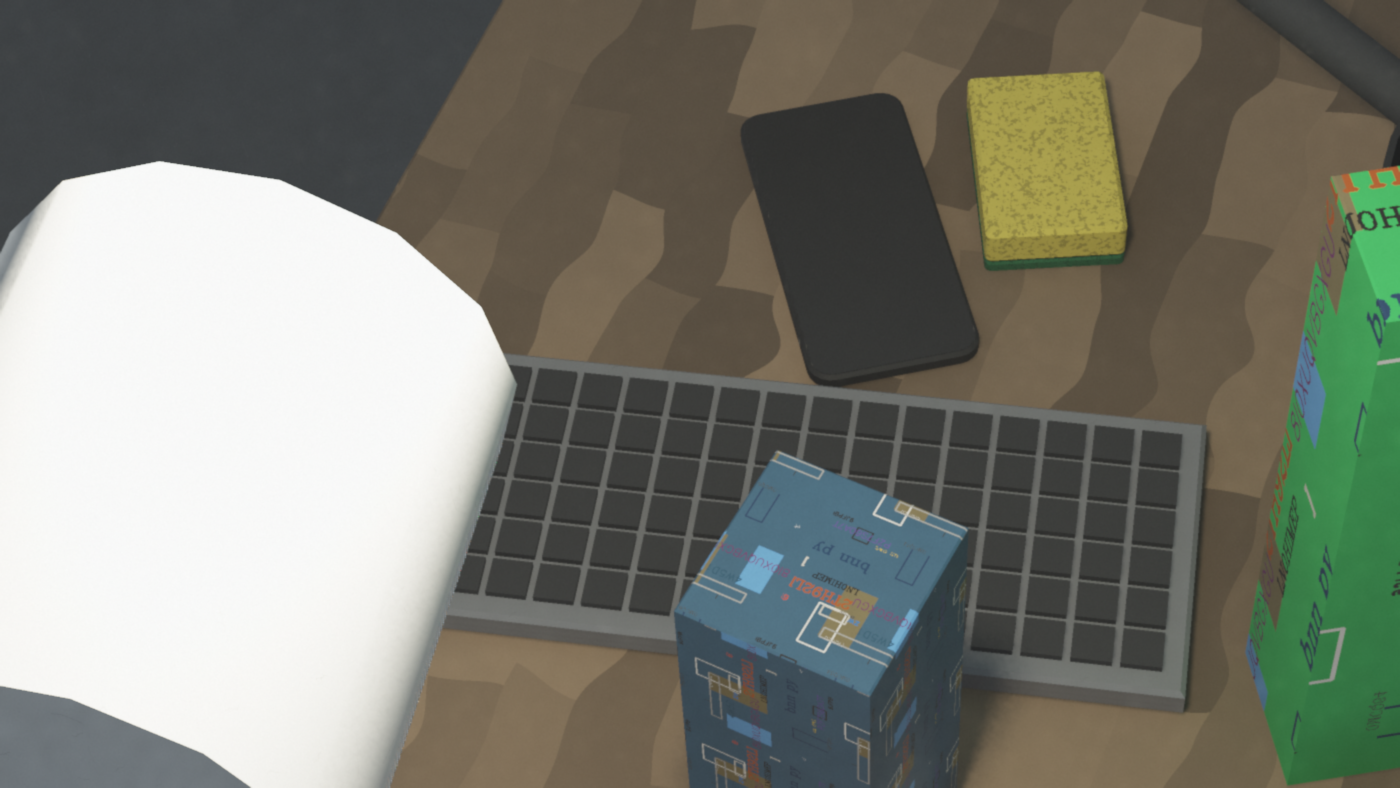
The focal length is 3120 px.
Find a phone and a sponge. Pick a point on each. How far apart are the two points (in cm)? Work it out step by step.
Phone: at (858, 241), depth ≈ 132.8 cm
Sponge: at (1045, 171), depth ≈ 132.6 cm
Difference across the image ≈ 8.5 cm
Depth difference = 132.8 - 132.6 = 0.2 cm
Total distance = √(difference across the image² + depth difference²) = √(8.5² + 0.2²) = 8.5 cm
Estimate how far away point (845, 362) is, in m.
1.289
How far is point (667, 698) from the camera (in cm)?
120.4
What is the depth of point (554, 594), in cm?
121.5
